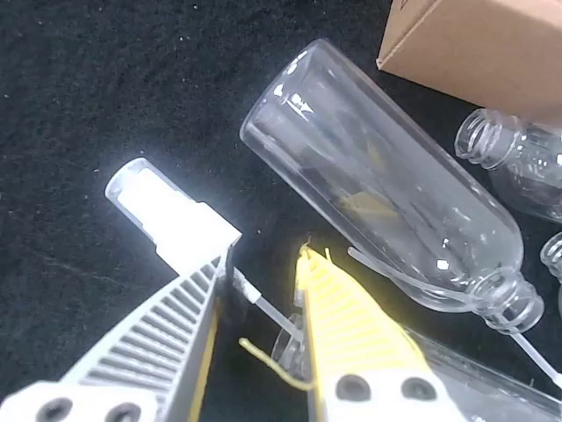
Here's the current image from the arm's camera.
> Would you mind estimating how wide the bottle is? No need to be exact. Tell me briefly.
5 centimetres or so.
> If you measured the bottle with a tape, what would you get along its longest side? No need to be exact. Tell me briefly.
11 centimetres.
> please estimate depth for the bottle
No need to be exact. Tell me briefly.
12 centimetres or so.
